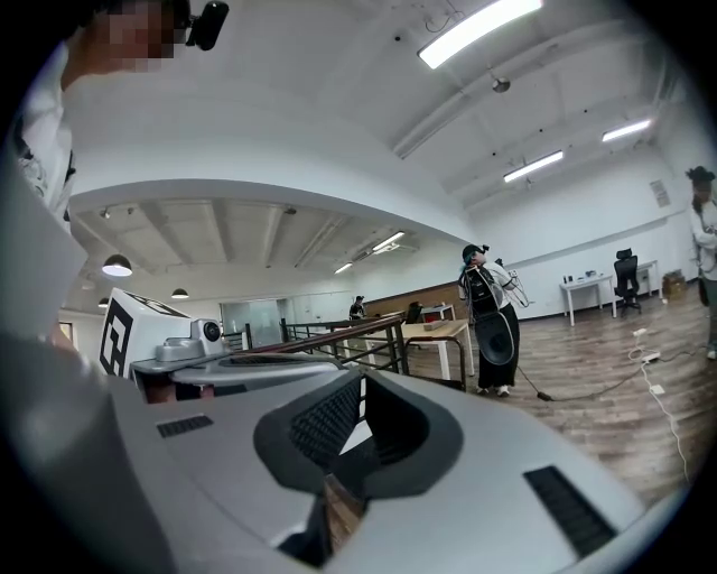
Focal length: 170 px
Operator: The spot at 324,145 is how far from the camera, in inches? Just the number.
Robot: 56.2
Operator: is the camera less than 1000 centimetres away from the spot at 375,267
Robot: yep
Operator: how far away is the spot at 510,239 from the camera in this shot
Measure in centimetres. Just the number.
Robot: 324.9
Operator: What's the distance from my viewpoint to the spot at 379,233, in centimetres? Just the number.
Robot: 510.8
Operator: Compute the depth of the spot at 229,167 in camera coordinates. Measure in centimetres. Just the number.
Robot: 85.3
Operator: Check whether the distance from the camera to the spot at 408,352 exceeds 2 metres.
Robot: yep
